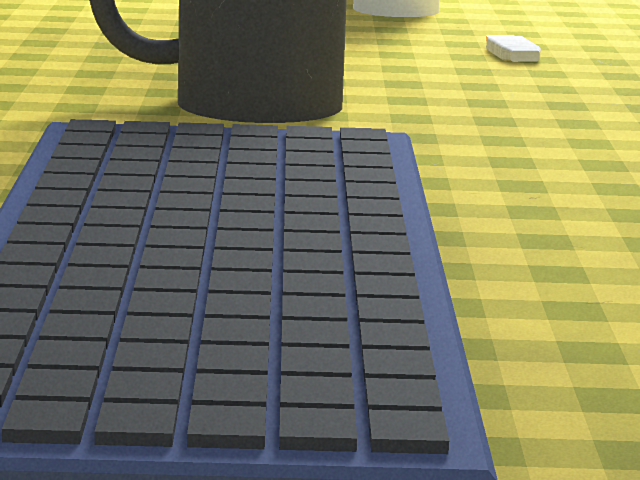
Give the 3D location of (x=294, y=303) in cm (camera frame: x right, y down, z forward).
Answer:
(-0.6, 1.6, 46.0)

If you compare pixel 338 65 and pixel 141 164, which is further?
pixel 338 65

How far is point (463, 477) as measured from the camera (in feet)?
1.22

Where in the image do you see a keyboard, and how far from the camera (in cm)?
(228, 310), 45.3 cm

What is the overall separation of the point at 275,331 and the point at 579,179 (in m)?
0.24

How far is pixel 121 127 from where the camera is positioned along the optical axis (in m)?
0.65

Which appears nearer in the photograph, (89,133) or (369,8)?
(89,133)

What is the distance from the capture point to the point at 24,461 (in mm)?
370

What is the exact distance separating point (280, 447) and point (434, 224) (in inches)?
8.90

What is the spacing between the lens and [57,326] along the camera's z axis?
1.435ft

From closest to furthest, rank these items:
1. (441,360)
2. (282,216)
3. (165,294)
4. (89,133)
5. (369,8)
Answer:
(441,360)
(165,294)
(282,216)
(89,133)
(369,8)

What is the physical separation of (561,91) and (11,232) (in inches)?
14.02

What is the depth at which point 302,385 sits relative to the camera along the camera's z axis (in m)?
0.41

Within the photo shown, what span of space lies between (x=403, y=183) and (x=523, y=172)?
0.09m

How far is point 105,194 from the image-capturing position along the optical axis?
0.55m

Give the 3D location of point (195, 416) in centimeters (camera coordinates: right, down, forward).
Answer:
(-2.6, 3.7, 38.6)

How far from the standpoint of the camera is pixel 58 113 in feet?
2.39

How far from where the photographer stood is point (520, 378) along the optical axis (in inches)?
18.21
